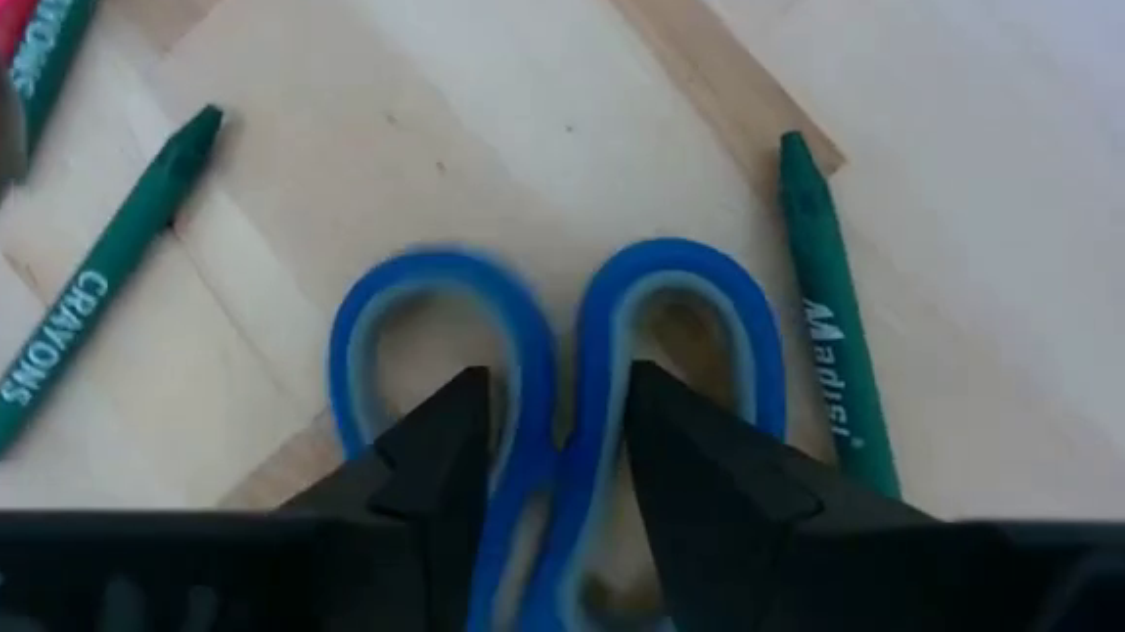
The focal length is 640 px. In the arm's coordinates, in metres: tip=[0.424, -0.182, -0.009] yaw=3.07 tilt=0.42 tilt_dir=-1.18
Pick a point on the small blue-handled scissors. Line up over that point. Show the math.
Small blue-handled scissors: pixel (666, 263)
Where the gripper would land: (561, 396)
Gap right in the picture: about 0.018 m
Gap up in the picture: about 0.021 m
Picture right, in the arm's axes = (cos(yaw), sin(yaw)) = (cos(3.07), sin(3.07)) = (-0.997, 0.072)
Picture up, in the arm's axes = (-sin(yaw), cos(yaw)) = (-0.072, -0.997)
Move = gap right * picture right + gap up * picture up = 0.018 * (-0.997, 0.072) + 0.021 * (-0.072, -0.997) = (-0.019, -0.020) m
New position = tip + move = (0.424, -0.182) + (-0.019, -0.020) = (0.405, -0.202) m
Distance to move = sqrt((-0.019)^2 + (-0.020)^2) = 0.028 m
Lined up before the move (within 0.02 m)? 0.028 >= 0.02, so no
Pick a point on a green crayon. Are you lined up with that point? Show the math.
Green crayon: pixel (49, 351)
Where the gripper would land: (561, 396)
Gap right in the picture: about -0.091 m
Gap up in the picture: about 0.007 m
Picture right, in the arm's axes = (cos(yaw), sin(yaw)) = (cos(3.07), sin(3.07)) = (-0.997, 0.072)
Picture up, in the arm's axes = (-sin(yaw), cos(yaw)) = (-0.072, -0.997)
Move = gap right * picture right + gap up * picture up = -0.091 * (-0.997, 0.072) + 0.007 * (-0.072, -0.997) = (0.090, -0.014) m
New position = tip + move = (0.424, -0.182) + (0.090, -0.014) = (0.514, -0.196) m
Distance to move = sqrt(0.090^2 + (-0.014)^2) = 0.091 m
Lined up (within 0.02 m)? 0.091 >= 0.02, so no
